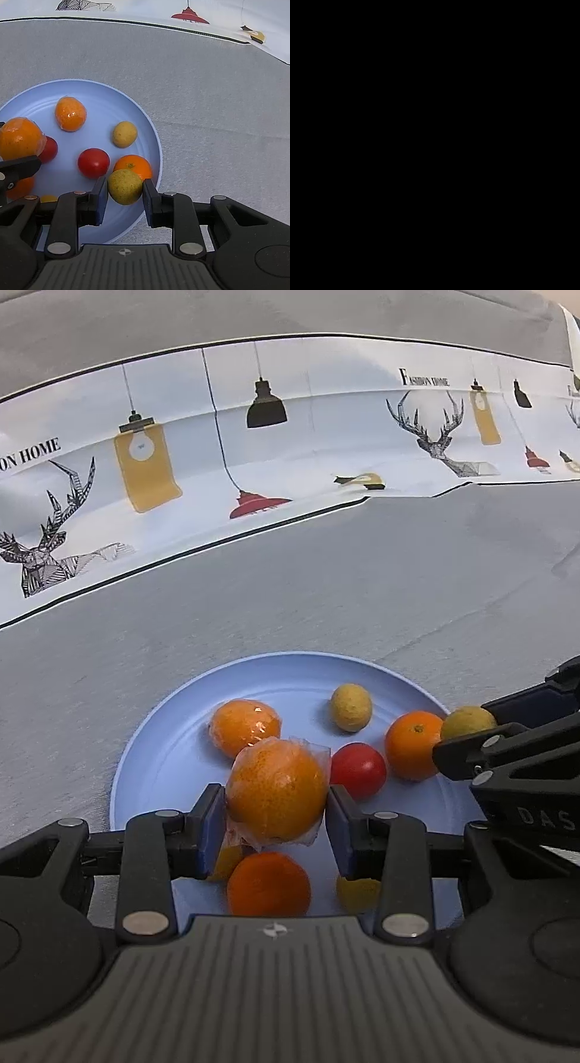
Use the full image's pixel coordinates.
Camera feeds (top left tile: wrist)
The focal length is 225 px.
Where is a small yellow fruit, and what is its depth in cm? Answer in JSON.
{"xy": [124, 134], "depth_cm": 24.0}
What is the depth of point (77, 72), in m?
0.313
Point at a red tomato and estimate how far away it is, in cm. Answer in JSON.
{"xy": [94, 162], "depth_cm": 21.6}
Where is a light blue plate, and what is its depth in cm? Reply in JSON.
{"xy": [145, 121], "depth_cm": 24.9}
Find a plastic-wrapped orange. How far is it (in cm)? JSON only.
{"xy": [19, 139], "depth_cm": 15.4}
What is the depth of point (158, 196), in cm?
10.8
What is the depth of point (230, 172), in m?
0.244
